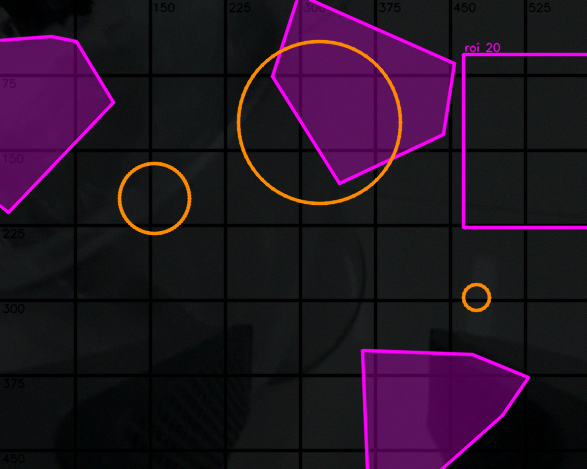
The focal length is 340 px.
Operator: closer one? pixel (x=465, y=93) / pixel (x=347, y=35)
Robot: Pixel (x=465, y=93).
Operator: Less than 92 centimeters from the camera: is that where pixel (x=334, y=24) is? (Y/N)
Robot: Y.
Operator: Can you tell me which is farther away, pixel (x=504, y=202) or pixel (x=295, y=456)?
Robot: Pixel (x=504, y=202).
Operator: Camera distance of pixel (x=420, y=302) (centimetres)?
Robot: About 35.7 centimeters.
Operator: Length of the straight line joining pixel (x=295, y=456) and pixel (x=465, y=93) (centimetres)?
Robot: About 53.9 centimeters.
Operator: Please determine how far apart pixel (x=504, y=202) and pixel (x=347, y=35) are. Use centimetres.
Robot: About 49.1 centimeters.
